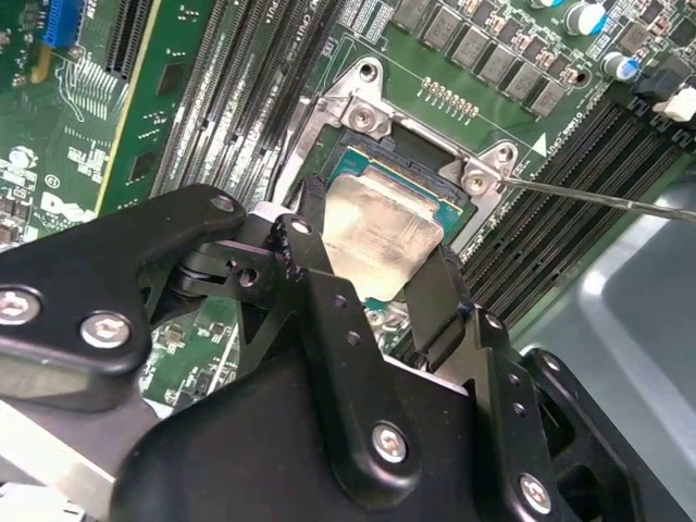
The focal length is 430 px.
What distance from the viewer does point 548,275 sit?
17.8 cm

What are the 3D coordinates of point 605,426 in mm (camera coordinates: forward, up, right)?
(97, -38, 59)

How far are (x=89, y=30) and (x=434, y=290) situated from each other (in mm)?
134

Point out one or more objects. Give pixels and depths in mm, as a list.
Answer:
- thin locking lever (609, 198): 151 mm

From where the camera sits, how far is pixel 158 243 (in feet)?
0.270

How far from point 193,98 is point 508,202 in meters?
0.116

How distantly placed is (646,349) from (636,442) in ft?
0.102

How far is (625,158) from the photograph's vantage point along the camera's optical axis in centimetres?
15.0

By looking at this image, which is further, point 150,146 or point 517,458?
point 150,146

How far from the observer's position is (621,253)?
17.0 cm

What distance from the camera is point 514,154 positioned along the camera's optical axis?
0.151m

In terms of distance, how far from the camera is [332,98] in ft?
0.458

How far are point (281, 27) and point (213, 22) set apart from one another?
20 mm

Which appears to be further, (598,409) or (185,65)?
(185,65)

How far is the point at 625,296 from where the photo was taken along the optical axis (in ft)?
0.533

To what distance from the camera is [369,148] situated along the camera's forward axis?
0.145 m

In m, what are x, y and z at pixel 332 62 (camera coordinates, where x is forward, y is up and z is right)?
(0.134, 0.061, -0.004)

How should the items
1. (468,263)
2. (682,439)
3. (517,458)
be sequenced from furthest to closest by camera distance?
1. (468,263)
2. (682,439)
3. (517,458)
